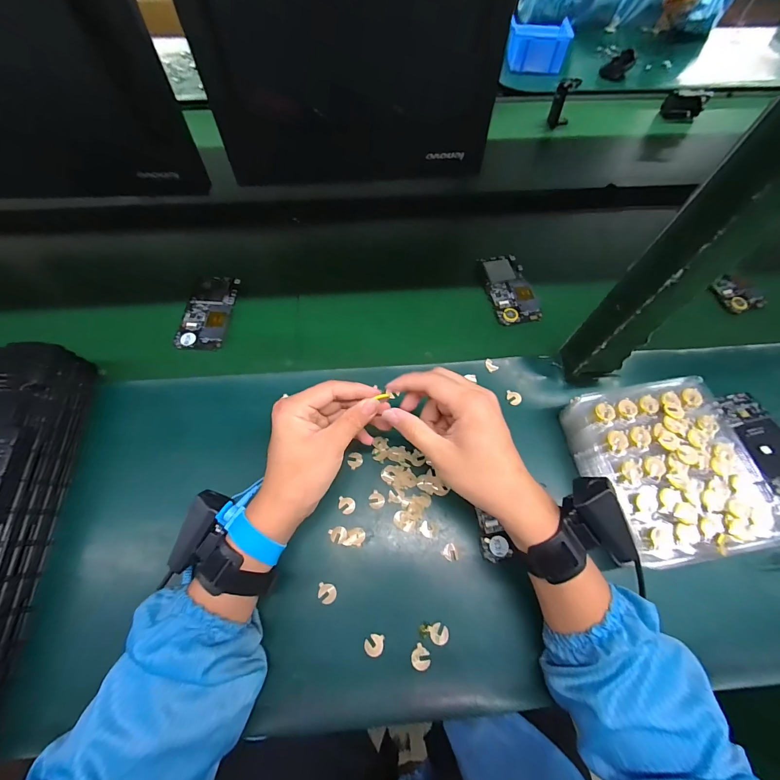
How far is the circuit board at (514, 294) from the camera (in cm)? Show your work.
Endpoints: (496, 257), (522, 323)
Physical size ≈ 10.6 cm
Size in the image = √((522 - 496)² + (323 - 257)²) = 71 px
Focal length ≈ 360 px
Distance from the camera = focal length × physical size / size in the image = 360 × 10.6 / 71 = 53.7 cm
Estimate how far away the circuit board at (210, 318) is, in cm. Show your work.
Endpoints: (218, 276), (196, 349)
Physical size ≈ 10.7 cm
Size in the image = √((218 - 196)² + (349 - 276)²) = 76 px
Distance from the camera = focal length × physical size / size in the image = 360 × 10.7 / 76 = 50.7 cm
